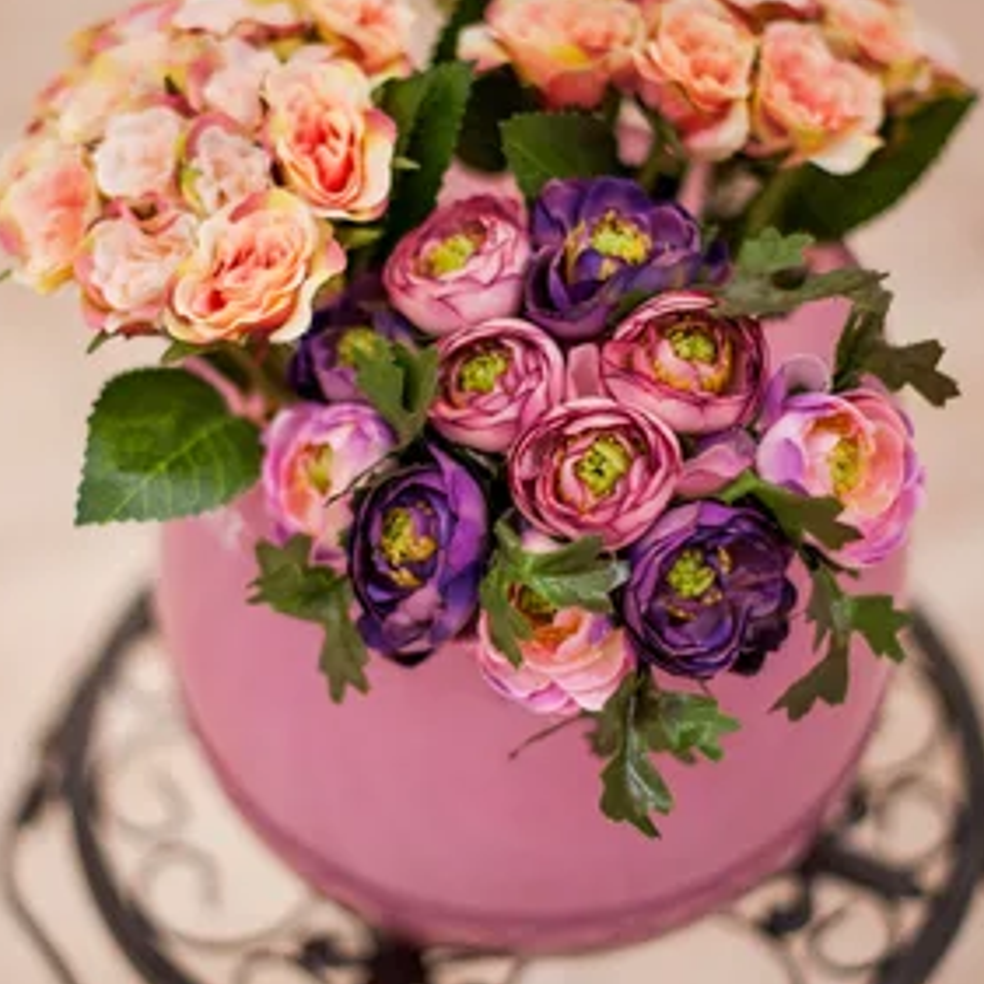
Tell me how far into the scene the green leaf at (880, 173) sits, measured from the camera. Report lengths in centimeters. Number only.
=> 86.2
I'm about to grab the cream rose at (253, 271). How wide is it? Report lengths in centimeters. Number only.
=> 4.9
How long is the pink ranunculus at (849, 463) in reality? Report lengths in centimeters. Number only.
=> 4.6
